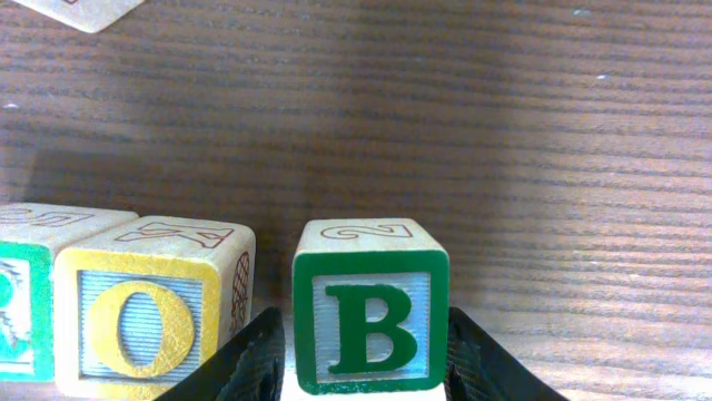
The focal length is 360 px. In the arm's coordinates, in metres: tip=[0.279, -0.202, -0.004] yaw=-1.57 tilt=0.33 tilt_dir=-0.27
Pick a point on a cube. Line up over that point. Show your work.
Cube: pixel (40, 227)
Spot straight below the gripper: (354, 328)
Error right in the image: about -0.066 m
Error up in the image: about 0.030 m
Image right, in the arm's axes = (cos(yaw), sin(yaw)) = (cos(-1.57), sin(-1.57)) = (0.001, -1.000)
Image up, in the arm's axes = (-sin(yaw), cos(yaw)) = (1.000, 0.001)
Move = error right * image right + error up * image up = -0.066 * (0.001, -1.000) + 0.030 * (1.000, 0.001) = (0.030, 0.066) m
Target = tip + move = (0.279, -0.202) + (0.030, 0.066) = (0.309, -0.136) m
Length of the move = sqrt(0.030^2 + 0.066^2) = 0.072 m
Lined up already (within 0.02 m)? 0.072 >= 0.02, so no
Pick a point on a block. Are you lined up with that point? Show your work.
Block: pixel (372, 263)
Spot straight below the gripper: (354, 328)
Error right in the image: about 0.001 m
Error up in the image: about 0.025 m
Image right, in the arm's axes = (cos(yaw), sin(yaw)) = (cos(-1.57), sin(-1.57)) = (0.001, -1.000)
Image up, in the arm's axes = (-sin(yaw), cos(yaw)) = (1.000, 0.001)
Move = error right * image right + error up * image up = 0.001 * (0.001, -1.000) + 0.025 * (1.000, 0.001) = (0.025, -0.001) m
Target = tip + move = (0.279, -0.202) + (0.025, -0.001) = (0.304, -0.203) m
Length of the move = sqrt(0.025^2 + (-0.001)^2) = 0.025 m
Lined up (within 0.02 m)? 0.025 >= 0.02, so no
